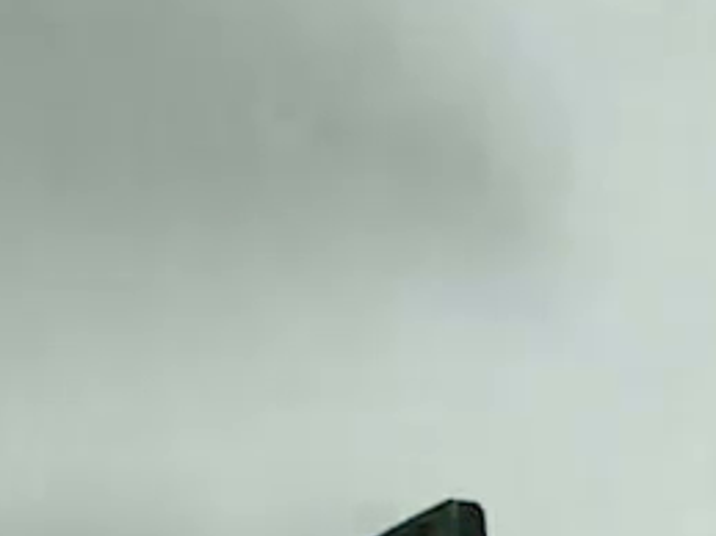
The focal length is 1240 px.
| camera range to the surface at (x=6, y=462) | 173 millimetres |
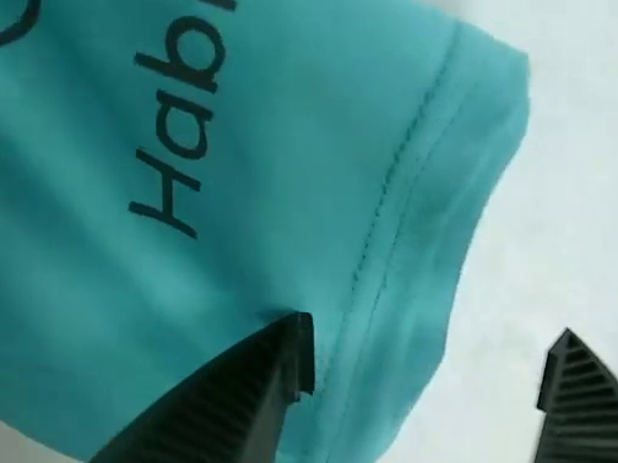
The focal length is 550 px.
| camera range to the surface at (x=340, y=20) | 122 millimetres |
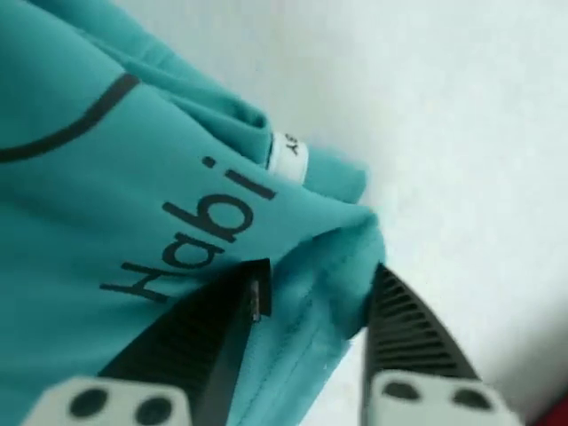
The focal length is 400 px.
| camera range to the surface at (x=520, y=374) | 141 millimetres |
